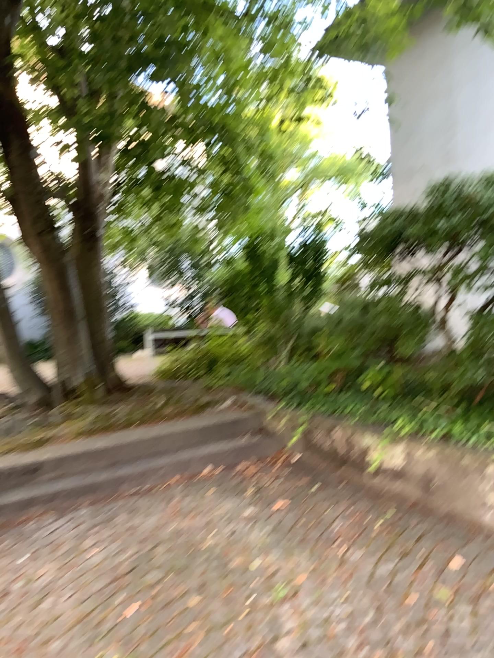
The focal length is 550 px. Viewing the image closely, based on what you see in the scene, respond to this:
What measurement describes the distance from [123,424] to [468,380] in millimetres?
2759

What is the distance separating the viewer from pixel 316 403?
4.32 meters

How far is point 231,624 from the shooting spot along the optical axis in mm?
2102

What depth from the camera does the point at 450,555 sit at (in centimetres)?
246

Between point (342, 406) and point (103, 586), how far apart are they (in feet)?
7.28

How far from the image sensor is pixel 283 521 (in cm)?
296

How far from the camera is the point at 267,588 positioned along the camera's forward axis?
91.4 inches

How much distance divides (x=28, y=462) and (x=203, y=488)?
1.29 m

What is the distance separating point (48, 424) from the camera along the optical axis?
15.3 feet

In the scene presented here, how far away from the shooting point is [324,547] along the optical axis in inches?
104

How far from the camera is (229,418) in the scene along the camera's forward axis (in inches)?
183

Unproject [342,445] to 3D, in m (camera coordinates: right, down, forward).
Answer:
(0.73, 0.94, 4.16)

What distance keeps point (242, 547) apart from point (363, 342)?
2.39 m

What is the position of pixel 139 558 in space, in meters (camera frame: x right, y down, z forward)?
(-0.53, 1.18, 2.73)

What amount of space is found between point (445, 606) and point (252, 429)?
2660 millimetres

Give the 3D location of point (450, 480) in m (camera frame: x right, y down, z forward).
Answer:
(1.18, 0.92, 3.16)

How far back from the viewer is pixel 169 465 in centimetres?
401

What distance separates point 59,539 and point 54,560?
0.24 meters
